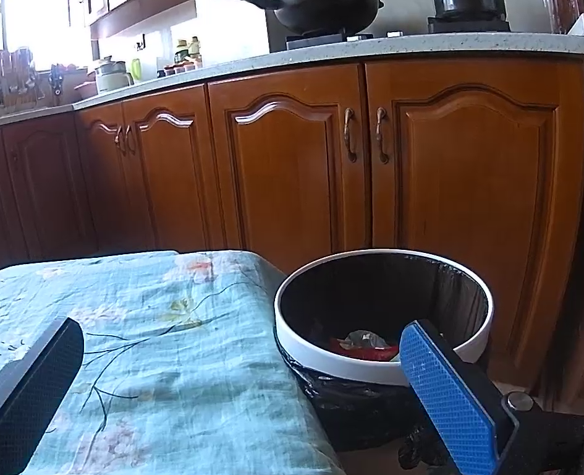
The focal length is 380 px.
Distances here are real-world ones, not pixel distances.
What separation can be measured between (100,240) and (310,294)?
4.967 feet

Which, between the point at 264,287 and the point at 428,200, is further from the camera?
the point at 428,200

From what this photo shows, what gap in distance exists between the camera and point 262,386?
265 mm

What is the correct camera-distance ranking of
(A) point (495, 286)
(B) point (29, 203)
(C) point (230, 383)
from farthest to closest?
(B) point (29, 203) > (A) point (495, 286) > (C) point (230, 383)

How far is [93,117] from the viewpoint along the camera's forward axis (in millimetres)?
1332

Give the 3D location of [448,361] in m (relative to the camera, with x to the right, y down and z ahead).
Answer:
(0.041, 0.032, 0.089)

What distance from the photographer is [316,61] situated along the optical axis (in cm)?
75.7

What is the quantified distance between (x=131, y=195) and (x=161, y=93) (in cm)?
45.1

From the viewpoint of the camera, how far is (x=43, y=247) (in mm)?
1407

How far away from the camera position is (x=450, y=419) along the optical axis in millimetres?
80

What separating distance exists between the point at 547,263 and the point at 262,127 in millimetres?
709

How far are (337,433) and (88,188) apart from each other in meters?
1.630

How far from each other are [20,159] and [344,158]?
132.0cm

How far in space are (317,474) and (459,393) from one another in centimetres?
15.3

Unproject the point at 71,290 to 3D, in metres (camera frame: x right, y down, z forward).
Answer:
(-0.274, 0.072, 0.421)

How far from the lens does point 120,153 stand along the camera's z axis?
50.89 inches

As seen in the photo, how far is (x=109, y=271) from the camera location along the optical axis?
47.2 centimetres

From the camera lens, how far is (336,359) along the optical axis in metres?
0.258

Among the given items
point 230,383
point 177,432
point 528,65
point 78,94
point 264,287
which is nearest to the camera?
point 177,432

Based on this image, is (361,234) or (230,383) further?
(361,234)

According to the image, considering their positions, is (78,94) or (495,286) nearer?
(495,286)

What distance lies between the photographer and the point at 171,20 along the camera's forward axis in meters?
1.650

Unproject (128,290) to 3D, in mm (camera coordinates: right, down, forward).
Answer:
(-193, 67, 423)
